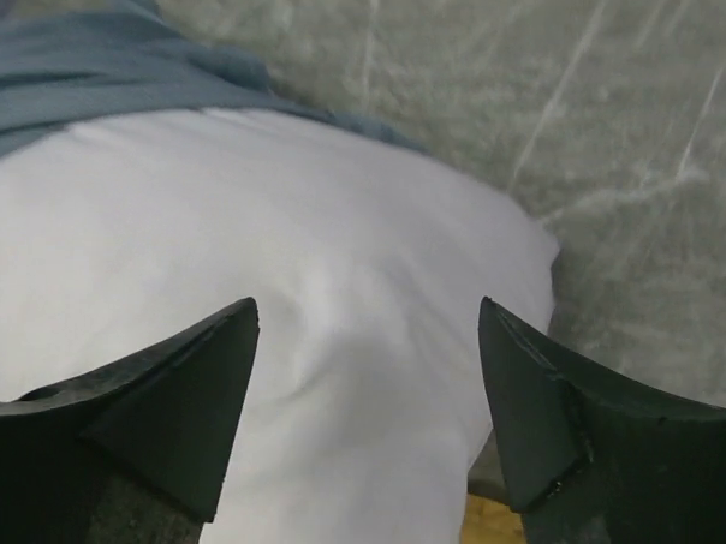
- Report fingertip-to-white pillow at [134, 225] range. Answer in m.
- ~0.165 metres.
